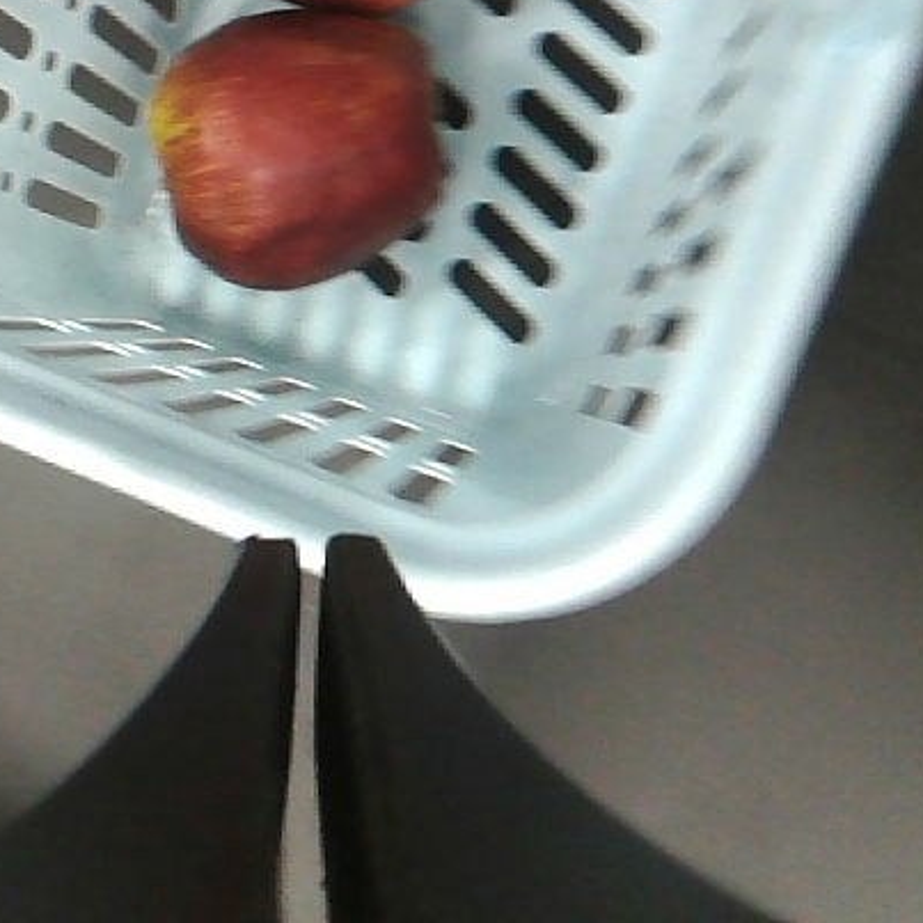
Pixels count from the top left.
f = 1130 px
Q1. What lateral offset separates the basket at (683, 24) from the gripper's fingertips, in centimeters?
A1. 11.3 to the right

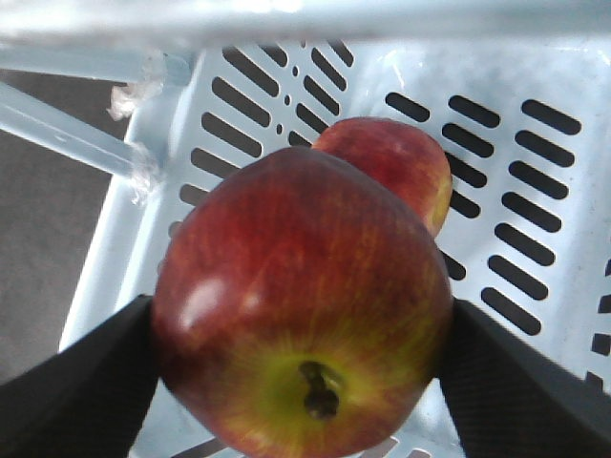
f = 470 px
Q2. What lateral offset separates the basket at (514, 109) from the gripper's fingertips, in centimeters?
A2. 12.4 to the right

